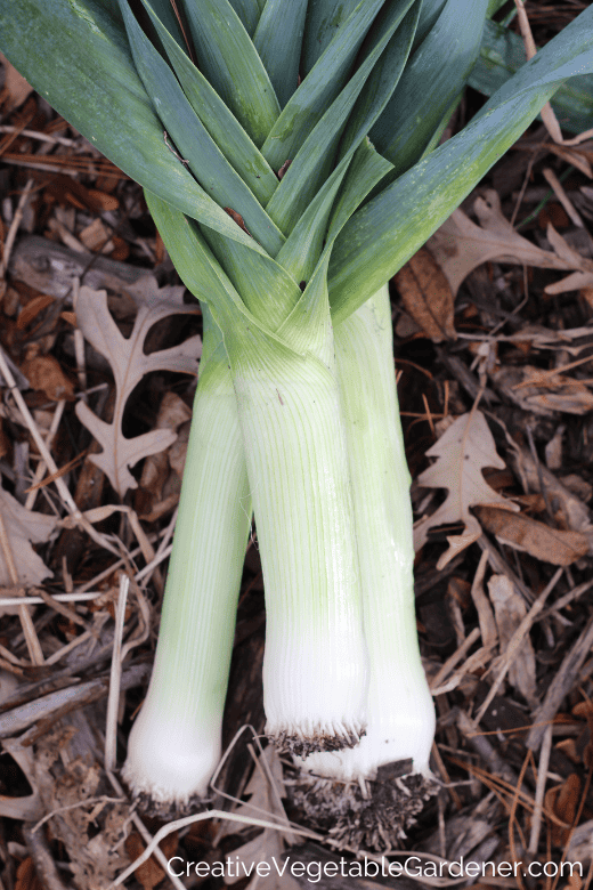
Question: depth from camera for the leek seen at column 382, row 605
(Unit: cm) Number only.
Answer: 30.3

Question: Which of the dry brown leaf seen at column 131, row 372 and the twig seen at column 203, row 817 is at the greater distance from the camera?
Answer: dry brown leaf

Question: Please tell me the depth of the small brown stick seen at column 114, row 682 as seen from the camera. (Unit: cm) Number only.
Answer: 32.9

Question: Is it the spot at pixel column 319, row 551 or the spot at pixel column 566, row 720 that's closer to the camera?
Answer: spot at pixel column 319, row 551

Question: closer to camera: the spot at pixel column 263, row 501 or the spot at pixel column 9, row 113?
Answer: spot at pixel column 263, row 501

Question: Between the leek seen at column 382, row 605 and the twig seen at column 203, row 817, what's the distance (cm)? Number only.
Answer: 11.6

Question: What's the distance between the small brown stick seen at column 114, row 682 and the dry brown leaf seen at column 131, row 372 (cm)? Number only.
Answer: 15.0

